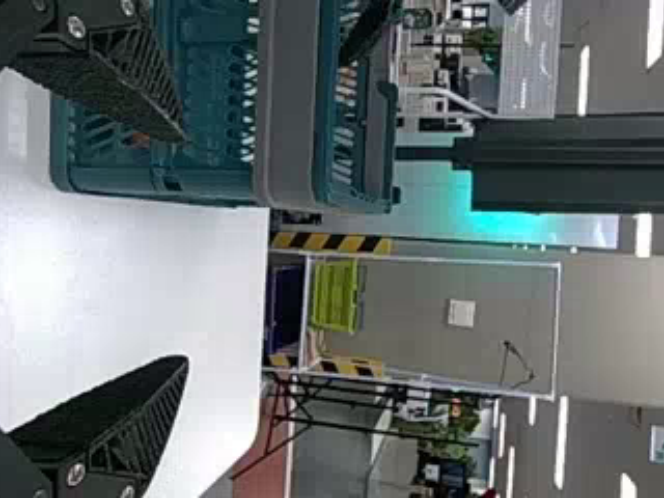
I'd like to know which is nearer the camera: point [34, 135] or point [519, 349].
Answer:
point [34, 135]
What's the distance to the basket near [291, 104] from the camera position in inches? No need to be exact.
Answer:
around 13 in
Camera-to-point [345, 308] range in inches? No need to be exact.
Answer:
around 80 in
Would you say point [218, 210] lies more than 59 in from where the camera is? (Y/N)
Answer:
N
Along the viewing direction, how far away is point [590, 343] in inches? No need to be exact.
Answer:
around 79 in
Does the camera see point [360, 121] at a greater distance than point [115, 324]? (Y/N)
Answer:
Y
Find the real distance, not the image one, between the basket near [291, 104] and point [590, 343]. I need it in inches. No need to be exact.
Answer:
around 85 in
